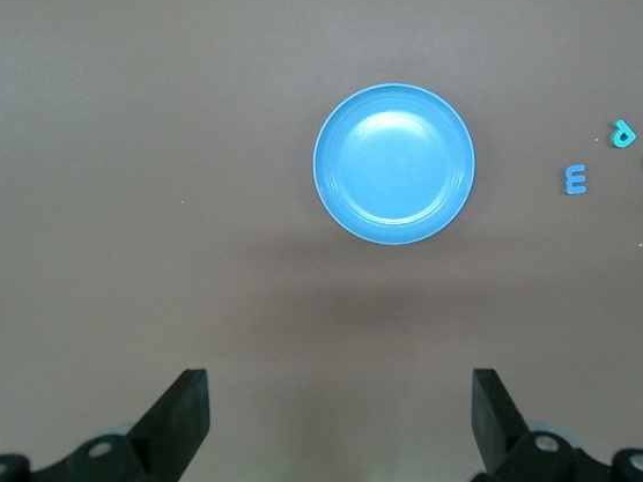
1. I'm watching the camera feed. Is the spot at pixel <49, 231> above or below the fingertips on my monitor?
Above
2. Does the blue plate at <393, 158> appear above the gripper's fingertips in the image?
Yes
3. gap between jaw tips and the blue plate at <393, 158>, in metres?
Approx. 0.422 meters
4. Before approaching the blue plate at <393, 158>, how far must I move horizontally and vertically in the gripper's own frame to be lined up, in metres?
Right by 0.039 meters / up by 0.090 meters
